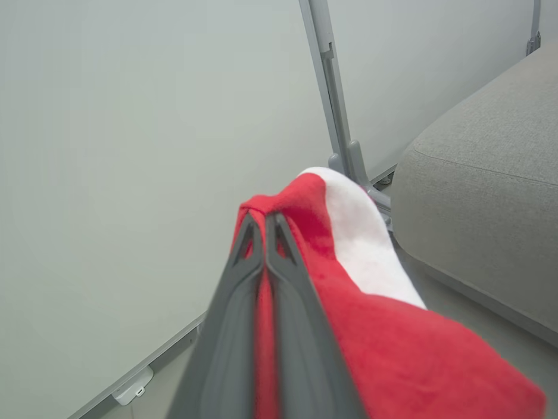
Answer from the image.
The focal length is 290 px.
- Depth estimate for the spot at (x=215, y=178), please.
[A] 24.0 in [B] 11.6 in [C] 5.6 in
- A
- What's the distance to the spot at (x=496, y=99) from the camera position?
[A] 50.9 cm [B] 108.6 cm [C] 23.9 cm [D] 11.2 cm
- A
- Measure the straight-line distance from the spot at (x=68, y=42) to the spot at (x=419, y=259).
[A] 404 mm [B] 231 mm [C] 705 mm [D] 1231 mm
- C
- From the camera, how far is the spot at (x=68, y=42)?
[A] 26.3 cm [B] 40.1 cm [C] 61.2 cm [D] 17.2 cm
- B
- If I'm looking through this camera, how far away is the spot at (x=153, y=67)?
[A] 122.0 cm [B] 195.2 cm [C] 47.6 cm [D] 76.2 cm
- C
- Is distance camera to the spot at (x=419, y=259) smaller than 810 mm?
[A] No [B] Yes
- B
